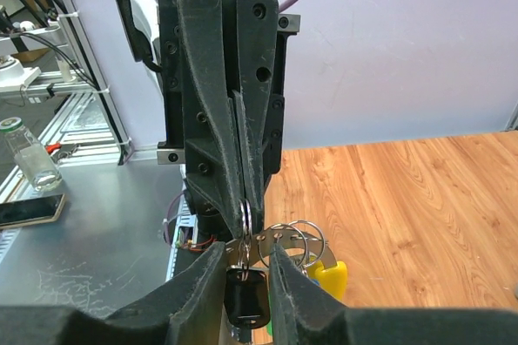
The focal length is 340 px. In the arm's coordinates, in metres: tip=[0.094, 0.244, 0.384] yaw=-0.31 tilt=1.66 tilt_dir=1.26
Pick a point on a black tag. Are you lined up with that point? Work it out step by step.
Black tag: at (247, 304)
Going straight down, the gripper lands at: (247, 258)
Offset right in the image ≈ 0.000 m
Offset up in the image ≈ -0.017 m
Image right, in the arm's axes = (cos(yaw), sin(yaw)) = (cos(-0.31), sin(-0.31)) = (0.952, -0.305)
Image up, in the arm's axes = (-sin(yaw), cos(yaw)) = (0.305, 0.952)
Move = offset right × image right + offset up × image up = 0.000 × (0.952, -0.305) + (-0.017) × (0.305, 0.952) = (-0.005, -0.016) m
Target = tip + move = (0.094, 0.244) + (-0.005, -0.016) = (0.089, 0.228) m
Length of the move = √((-0.005)² + (-0.016)²) = 0.017 m
Lined up (within 0.02 m)? 0.017 < 0.02, so yes
